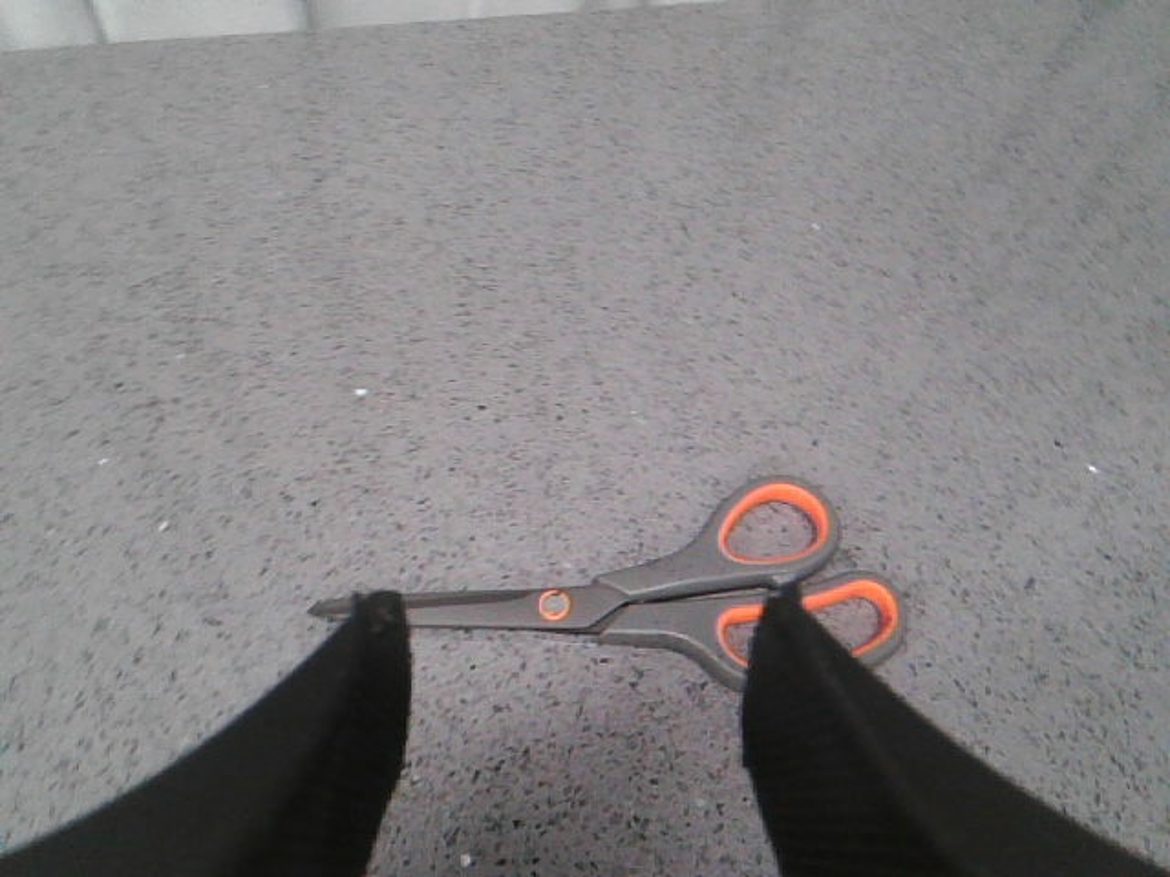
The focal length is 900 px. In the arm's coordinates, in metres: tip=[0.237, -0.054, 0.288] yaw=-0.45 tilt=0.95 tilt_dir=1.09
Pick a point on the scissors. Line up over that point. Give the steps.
Scissors: at (631, 596)
Where the gripper would land: (529, 859)
Error right in the image ≈ 0.031 m
Error up in the image ≈ 0.081 m
Image right, in the arm's axes = (cos(yaw), sin(yaw)) = (cos(-0.45), sin(-0.45)) = (0.900, -0.435)
Image up, in the arm's axes = (-sin(yaw), cos(yaw)) = (0.435, 0.900)
Move = error right · image right + error up · image up = 0.031 · (0.900, -0.435) + 0.081 · (0.435, 0.900) = (0.063, 0.059) m
Target = tip + move = (0.237, -0.054) + (0.063, 0.059) = (0.300, 0.005) m
Distance to move = √(0.063² + 0.059²) = 0.086 m
Lined up already (within 0.02 m)? 0.086 ≥ 0.02, so no
